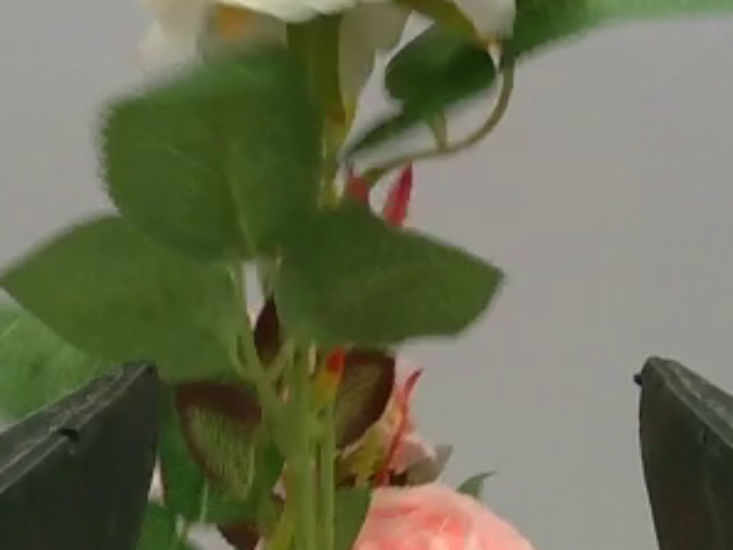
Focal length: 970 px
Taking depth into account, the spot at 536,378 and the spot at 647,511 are 0.113 m apart.
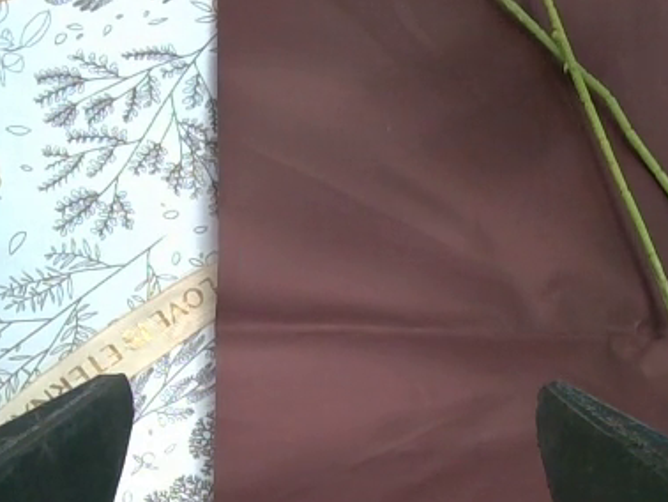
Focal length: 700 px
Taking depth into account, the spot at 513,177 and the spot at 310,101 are 0.117 m apart.
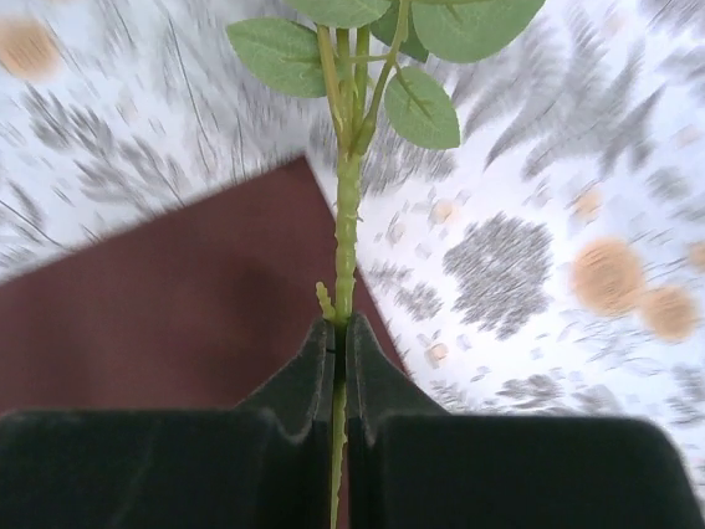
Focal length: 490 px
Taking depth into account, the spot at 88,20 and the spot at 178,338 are 0.163 m apart.
